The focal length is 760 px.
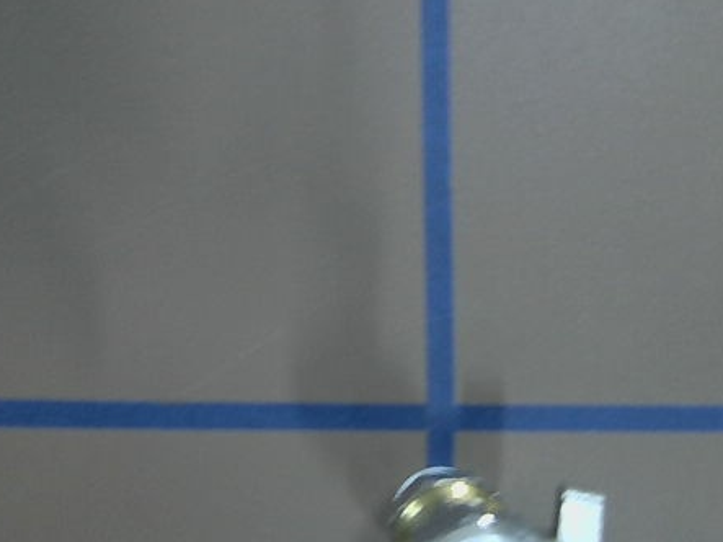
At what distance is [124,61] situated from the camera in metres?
0.266

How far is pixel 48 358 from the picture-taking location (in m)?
0.265

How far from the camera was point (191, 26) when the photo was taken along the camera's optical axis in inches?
10.50

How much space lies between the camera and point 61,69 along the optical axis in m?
0.266

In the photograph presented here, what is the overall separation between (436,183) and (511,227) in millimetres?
31

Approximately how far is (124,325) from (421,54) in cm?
14.0

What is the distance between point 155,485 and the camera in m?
0.266

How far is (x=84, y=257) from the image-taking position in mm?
266

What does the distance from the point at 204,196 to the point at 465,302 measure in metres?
0.098

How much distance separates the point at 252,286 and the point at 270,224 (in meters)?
0.023

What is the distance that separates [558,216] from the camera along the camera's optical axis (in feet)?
0.882

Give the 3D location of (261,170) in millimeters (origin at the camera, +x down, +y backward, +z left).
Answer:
(-35, -267, 34)

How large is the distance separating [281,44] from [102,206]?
0.273 feet

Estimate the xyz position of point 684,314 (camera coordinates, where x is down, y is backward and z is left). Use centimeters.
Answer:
(1.6, -26.9, -11.7)

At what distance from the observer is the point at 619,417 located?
26.9cm

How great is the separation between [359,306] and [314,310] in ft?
0.053

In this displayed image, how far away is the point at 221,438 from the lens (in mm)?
266

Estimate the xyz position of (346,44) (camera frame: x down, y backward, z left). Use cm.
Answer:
(-7.8, -26.8, 0.5)
